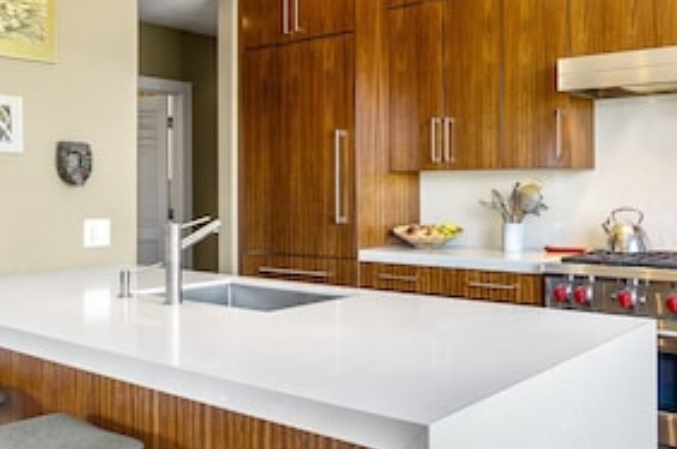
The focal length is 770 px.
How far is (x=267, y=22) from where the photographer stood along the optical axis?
4.40 m

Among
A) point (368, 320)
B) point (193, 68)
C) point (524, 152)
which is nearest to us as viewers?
point (368, 320)

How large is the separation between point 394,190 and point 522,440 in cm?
307

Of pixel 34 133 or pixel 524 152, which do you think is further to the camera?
pixel 524 152

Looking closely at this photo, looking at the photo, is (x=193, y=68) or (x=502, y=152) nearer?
(x=502, y=152)

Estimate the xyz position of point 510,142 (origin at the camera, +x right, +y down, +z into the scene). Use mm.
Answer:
(871, -416, 3810)

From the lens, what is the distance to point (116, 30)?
317 cm

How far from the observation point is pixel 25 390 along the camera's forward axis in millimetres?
2346

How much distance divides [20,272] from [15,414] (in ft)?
2.18

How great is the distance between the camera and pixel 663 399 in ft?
10.0

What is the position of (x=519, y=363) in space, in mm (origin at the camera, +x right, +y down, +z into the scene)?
(318, 240, 1336)

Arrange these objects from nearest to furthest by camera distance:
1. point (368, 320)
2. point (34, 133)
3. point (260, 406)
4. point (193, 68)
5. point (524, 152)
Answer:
point (260, 406)
point (368, 320)
point (34, 133)
point (524, 152)
point (193, 68)

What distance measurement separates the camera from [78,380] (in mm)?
2143

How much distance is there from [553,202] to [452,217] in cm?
63

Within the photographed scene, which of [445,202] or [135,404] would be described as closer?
[135,404]

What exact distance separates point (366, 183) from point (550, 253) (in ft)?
3.32

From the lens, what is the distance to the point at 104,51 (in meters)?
3.14

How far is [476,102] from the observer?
3.92 meters

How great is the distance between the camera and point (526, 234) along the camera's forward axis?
159 inches

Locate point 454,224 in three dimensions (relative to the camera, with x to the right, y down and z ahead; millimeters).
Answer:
(669, -6, 4339)

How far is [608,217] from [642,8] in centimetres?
102

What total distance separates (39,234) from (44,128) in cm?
40

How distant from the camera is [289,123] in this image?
4304 millimetres
